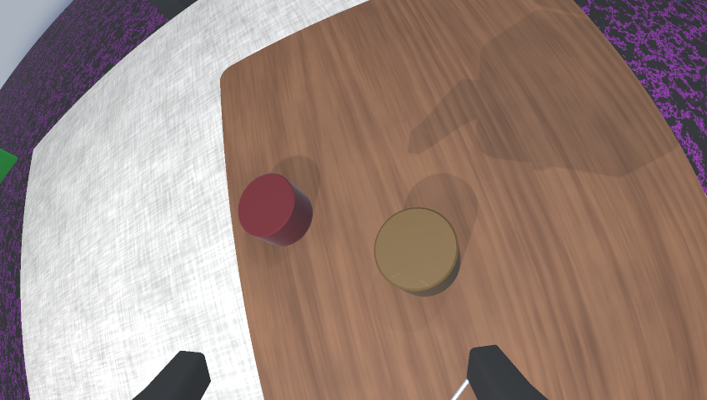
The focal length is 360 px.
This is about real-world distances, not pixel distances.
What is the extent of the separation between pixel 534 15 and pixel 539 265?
24.7cm

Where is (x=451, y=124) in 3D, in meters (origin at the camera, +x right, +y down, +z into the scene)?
(0.082, -0.063, 0.292)

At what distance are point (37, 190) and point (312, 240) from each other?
2.018ft

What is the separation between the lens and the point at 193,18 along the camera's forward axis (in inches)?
19.23

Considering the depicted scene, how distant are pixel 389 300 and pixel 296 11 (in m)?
0.35

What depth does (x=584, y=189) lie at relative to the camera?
0.786 feet

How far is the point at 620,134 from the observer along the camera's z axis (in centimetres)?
24.1

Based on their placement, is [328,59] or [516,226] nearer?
[516,226]

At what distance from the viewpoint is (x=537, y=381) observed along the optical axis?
209 millimetres

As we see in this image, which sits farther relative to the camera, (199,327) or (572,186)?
(199,327)

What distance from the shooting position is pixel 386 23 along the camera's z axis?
35.3cm

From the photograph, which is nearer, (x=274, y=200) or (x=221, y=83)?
(x=274, y=200)

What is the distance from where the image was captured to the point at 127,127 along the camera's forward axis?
448mm

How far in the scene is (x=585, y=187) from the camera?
0.24 meters

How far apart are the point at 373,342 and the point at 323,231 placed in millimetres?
98

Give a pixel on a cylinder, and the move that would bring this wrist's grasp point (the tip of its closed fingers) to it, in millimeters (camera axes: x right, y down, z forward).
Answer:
(418, 252), offset (44, -19, 119)

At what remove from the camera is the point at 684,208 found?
205 millimetres

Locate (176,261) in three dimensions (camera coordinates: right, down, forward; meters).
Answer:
(-0.181, 0.062, 0.337)
